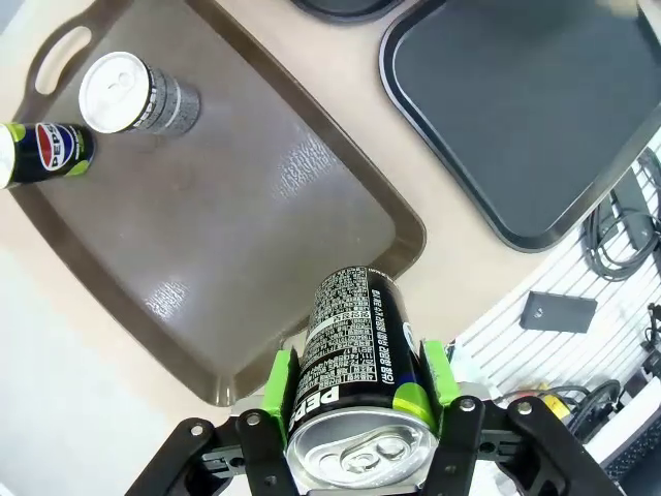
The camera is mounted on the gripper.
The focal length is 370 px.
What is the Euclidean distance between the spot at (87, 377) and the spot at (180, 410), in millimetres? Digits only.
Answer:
132
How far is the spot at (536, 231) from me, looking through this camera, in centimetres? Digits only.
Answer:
34.8
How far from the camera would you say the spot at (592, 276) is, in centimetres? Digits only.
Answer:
53.7
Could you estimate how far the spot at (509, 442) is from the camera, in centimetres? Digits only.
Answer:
8.5
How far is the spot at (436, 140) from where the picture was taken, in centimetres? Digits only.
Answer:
31.4
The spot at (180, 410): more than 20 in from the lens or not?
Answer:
no
